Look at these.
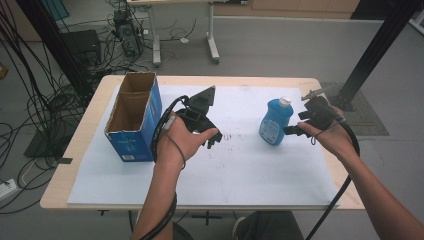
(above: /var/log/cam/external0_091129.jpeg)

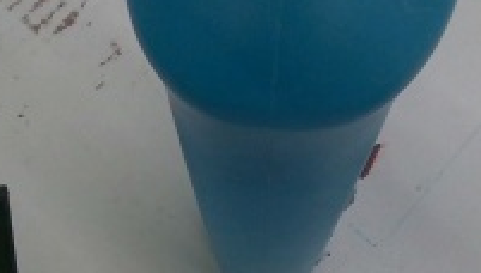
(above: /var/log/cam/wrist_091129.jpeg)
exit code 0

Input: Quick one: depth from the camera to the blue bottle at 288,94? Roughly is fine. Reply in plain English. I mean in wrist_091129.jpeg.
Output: Roughly 0.07 metres from the viewpoint.
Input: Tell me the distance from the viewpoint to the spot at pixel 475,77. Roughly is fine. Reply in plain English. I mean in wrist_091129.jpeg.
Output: 0.25 metres or so.
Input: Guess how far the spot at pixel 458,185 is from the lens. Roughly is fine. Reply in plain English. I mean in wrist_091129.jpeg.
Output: I'd estimate 0.23 metres.
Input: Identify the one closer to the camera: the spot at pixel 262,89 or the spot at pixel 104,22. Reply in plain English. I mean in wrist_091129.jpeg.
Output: the spot at pixel 262,89
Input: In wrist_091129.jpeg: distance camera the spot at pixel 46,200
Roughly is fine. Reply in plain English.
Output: Roughly 0.23 metres.
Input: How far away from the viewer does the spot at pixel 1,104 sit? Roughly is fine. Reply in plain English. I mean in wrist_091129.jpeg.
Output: It's about 0.25 metres away.
